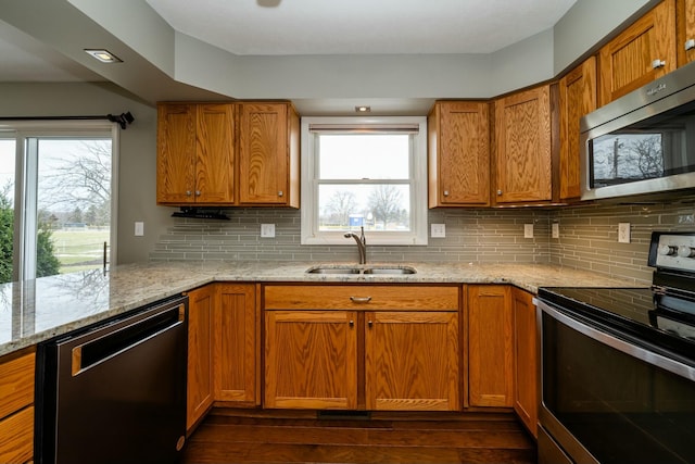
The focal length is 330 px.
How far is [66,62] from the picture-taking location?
2301mm

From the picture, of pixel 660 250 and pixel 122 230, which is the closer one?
pixel 660 250

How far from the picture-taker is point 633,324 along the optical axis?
100 centimetres

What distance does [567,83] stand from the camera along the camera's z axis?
75.8 inches

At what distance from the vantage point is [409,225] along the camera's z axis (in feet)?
8.83

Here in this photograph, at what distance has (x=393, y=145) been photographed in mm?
2711

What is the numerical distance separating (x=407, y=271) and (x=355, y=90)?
132 cm

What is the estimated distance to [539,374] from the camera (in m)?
1.53

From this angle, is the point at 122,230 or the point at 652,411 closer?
the point at 652,411

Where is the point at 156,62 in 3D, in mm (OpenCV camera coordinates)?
(-1096, -974, 1873)

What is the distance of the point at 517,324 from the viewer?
1814 mm

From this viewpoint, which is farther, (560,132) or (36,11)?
(560,132)

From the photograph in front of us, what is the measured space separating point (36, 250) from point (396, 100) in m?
3.12

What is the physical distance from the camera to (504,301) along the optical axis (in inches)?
74.1

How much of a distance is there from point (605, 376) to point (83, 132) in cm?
365

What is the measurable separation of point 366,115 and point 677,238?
199cm

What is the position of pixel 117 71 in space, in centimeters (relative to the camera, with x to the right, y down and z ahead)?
(-135, -94, 191)

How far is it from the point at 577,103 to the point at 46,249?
3.95 meters

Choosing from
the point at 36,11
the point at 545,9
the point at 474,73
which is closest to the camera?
the point at 36,11

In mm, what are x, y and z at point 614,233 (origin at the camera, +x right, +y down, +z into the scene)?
(1564, 6, 1910)

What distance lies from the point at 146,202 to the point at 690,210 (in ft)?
11.1

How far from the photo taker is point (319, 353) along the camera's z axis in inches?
75.3

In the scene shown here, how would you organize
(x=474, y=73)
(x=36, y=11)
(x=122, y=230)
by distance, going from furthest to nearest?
(x=122, y=230) → (x=474, y=73) → (x=36, y=11)
